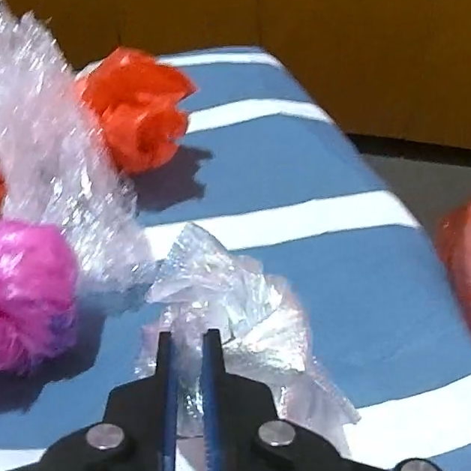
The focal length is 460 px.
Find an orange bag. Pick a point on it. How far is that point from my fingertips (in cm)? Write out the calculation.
Where the fingertips would meet: at (192, 360), depth ≈ 12.9 cm
Orange bag: at (136, 112), depth ≈ 25.1 cm
Ahead = object depth - fingertip depth = 25.1 - 12.9 = 12.2 cm
Right of the fingertips ≈ -3.1 cm
Down from the fingertips ≈ -10.4 cm
Total distance = √(ahead² + right² + down²) = √(12.2² + (-3.1)² + (-10.4)²) = 16.3 cm
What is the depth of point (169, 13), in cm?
107.3
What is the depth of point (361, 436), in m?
0.155
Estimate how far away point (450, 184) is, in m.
1.041
